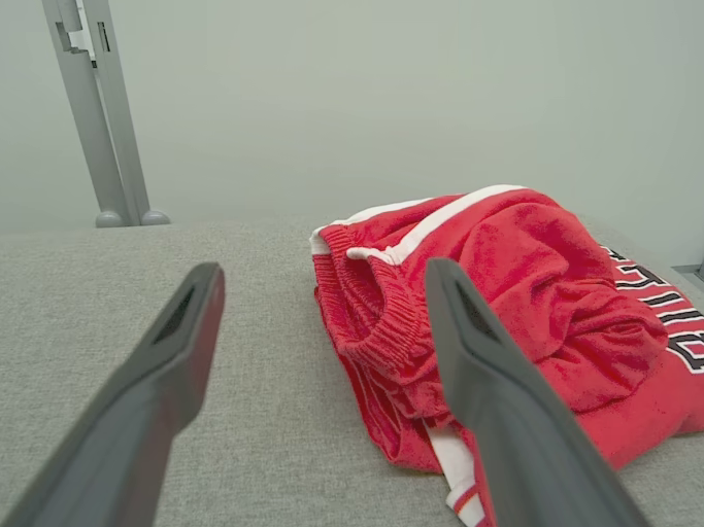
> From this vantage point, how far off is point (469, 506)? (Unit: mm)
It's about 220 millimetres away.
> I need the actual distance from point (349, 414) to point (450, 452), not the on-screen one. (Unit: mm)
53 millimetres or so.
> What distance is point (506, 126) from the camera at? (Unit: mm)
About 734 millimetres from the camera.
> Estimate the real-world distance between point (135, 21) and point (382, 195). (Unit: mm)
Just about 408 millimetres.
> Please give distance of point (469, 506) from point (506, 126). (Unit: mm)
Best guess: 617 millimetres.
> Point (135, 21) nearer to the lens than point (382, 195)? True or false?
True.
> Given point (450, 452) and point (534, 77), return the one farther from the camera.
Point (534, 77) is more distant.
